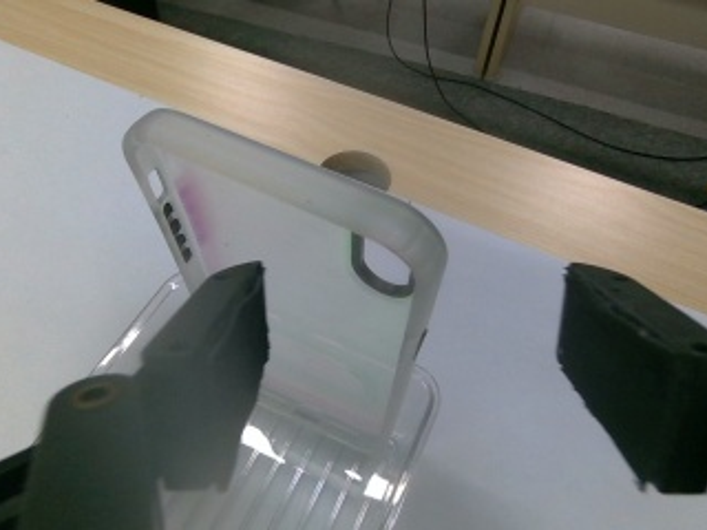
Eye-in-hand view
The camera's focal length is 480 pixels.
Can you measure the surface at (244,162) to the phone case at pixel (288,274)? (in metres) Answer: About 0.042 m.
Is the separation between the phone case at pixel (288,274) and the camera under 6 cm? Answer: Nope.
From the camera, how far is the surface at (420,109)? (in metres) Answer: About 1.379 m.
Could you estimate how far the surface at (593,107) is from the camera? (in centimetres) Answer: About 139.5 cm.
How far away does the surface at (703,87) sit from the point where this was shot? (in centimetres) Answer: About 140.2 cm.
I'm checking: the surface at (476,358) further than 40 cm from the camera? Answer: Nope.
